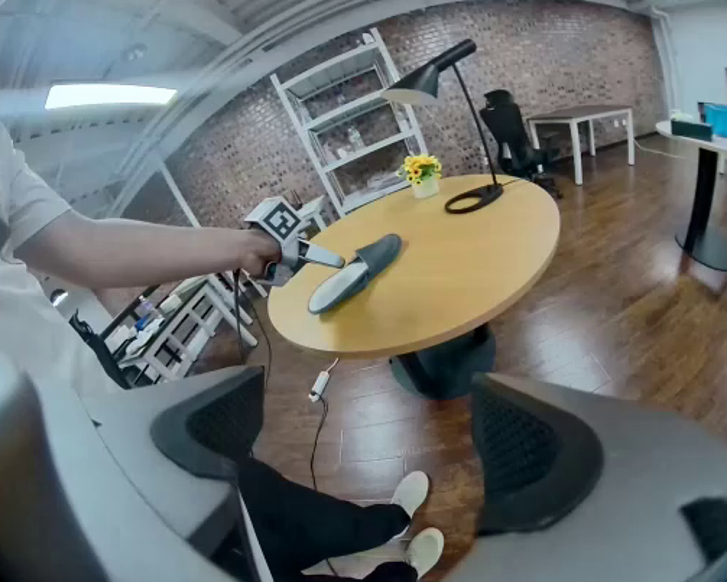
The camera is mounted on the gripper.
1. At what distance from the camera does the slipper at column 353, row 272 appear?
About 0.566 metres
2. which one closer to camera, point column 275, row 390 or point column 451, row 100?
Point column 275, row 390
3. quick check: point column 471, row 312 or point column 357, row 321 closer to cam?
Point column 471, row 312
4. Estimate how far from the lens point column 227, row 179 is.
About 2.569 metres
